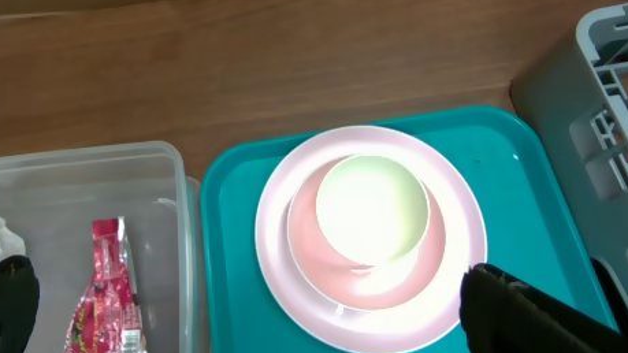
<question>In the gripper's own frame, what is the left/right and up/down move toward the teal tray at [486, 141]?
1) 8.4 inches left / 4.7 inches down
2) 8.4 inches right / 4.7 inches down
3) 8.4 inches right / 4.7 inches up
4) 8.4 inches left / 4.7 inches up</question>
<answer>2</answer>
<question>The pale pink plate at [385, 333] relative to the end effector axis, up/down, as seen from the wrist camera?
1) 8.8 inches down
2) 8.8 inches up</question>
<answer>1</answer>
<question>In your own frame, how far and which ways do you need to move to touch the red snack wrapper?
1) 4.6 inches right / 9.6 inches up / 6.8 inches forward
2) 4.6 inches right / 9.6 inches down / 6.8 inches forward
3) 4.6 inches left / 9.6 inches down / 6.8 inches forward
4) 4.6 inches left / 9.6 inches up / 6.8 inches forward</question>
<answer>3</answer>
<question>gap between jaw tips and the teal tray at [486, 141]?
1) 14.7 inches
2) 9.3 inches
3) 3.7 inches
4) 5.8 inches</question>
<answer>1</answer>
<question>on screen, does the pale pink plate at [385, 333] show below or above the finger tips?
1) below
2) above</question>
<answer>1</answer>
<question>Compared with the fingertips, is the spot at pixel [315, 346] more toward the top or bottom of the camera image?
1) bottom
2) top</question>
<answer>1</answer>
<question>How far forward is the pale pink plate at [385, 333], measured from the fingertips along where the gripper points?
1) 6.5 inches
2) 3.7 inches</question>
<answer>1</answer>
